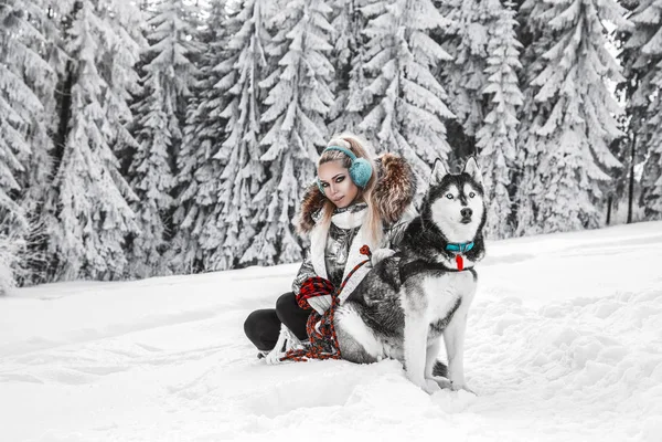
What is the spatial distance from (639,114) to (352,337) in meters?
17.2

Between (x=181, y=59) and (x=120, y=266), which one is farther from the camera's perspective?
(x=181, y=59)

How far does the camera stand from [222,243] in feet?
53.7

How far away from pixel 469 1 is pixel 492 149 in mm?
5807

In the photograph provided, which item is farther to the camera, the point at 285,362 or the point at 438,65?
the point at 438,65

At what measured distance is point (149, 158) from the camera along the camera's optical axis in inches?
700

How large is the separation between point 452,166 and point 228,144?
8.81 metres

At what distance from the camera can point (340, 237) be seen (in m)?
3.28

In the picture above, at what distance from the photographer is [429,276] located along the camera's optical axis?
2.68 m

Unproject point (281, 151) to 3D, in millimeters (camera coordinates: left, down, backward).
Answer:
(1661, -2332, -15188)

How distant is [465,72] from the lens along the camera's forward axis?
16938 millimetres

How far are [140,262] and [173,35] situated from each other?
364 inches

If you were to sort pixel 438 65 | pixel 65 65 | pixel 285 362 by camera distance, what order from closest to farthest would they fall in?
pixel 285 362, pixel 65 65, pixel 438 65

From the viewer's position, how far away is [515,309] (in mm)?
4625

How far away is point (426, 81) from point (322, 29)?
4.25 m

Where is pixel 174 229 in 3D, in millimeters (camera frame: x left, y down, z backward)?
(6616, 351, -19031)

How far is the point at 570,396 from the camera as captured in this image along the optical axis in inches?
104

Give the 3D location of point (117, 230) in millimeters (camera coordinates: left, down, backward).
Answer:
(7102, 312, -14938)

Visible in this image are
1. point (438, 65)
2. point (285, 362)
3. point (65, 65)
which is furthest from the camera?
point (438, 65)

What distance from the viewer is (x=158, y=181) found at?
17.9 metres

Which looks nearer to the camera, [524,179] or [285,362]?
[285,362]

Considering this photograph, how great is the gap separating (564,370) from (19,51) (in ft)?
46.6

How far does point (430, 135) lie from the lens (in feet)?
46.7
